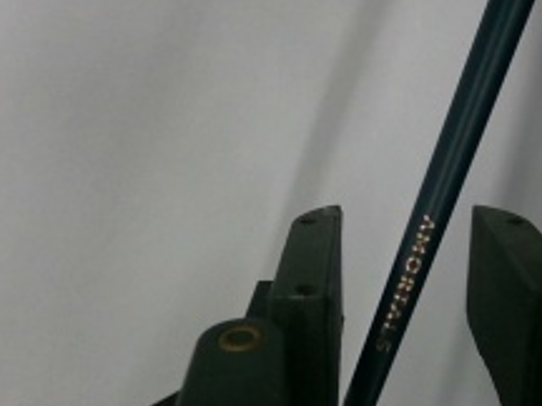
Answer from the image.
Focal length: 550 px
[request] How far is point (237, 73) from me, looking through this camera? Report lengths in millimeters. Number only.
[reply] 183
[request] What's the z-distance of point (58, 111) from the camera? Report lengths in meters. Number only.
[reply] 0.191
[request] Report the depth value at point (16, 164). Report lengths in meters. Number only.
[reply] 0.189
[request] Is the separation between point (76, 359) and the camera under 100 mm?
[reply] No.
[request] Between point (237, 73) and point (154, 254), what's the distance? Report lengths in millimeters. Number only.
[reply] 63
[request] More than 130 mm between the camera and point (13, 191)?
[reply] Yes.
